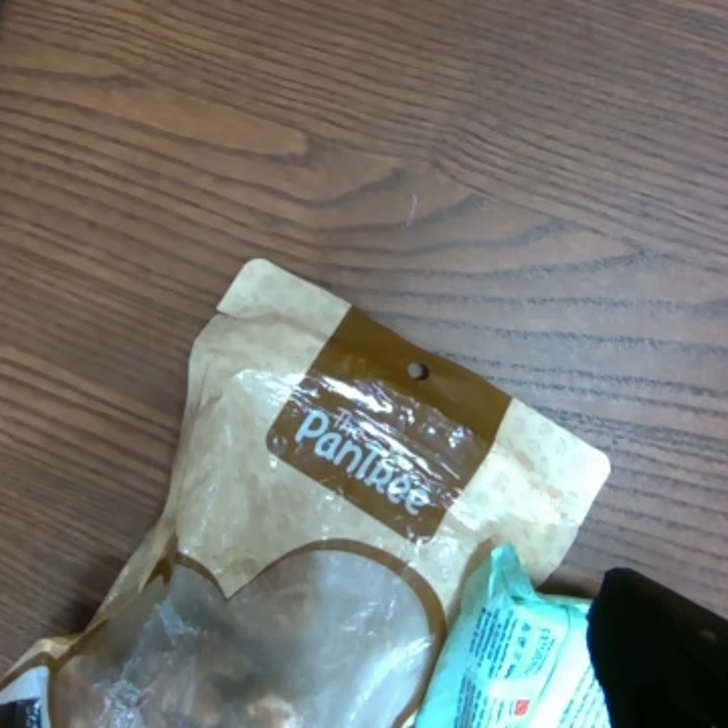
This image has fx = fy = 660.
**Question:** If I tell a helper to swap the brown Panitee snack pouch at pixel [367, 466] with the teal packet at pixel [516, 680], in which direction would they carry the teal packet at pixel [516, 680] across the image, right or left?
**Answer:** left

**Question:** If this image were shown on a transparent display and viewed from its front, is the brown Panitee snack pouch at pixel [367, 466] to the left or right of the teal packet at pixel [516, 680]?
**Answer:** left

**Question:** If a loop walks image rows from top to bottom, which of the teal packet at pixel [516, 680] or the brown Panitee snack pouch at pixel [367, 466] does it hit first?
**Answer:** the brown Panitee snack pouch

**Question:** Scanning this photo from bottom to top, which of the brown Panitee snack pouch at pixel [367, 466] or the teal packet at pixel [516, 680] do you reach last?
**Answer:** the brown Panitee snack pouch

